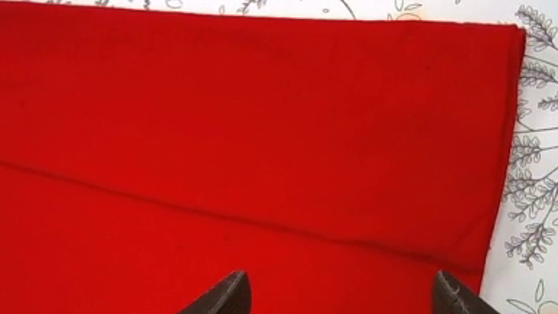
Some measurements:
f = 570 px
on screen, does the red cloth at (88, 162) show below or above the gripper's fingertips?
above

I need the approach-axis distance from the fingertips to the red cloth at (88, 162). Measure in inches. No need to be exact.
around 5 inches

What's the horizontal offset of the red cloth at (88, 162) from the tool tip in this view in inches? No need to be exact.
5 inches left

